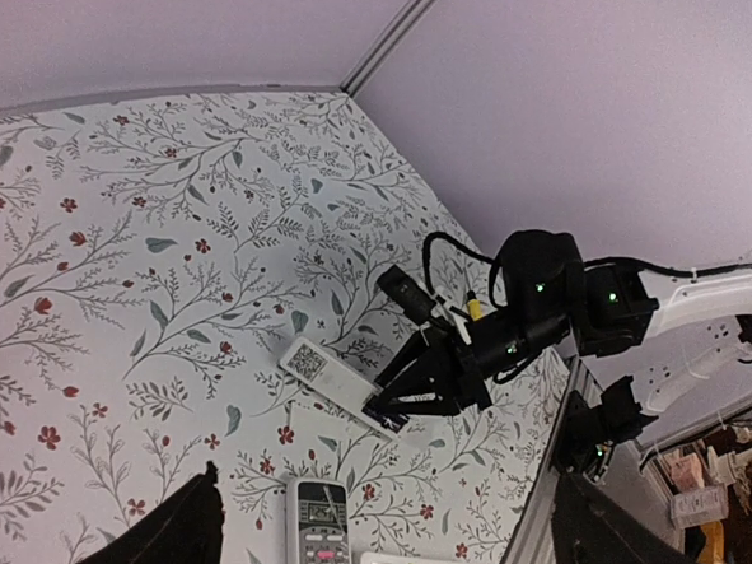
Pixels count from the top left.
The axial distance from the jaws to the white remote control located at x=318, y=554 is 10.9 cm.
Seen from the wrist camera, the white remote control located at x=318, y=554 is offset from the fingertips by 5.4 cm to the left.
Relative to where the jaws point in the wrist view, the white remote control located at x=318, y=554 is 23.0 cm down.
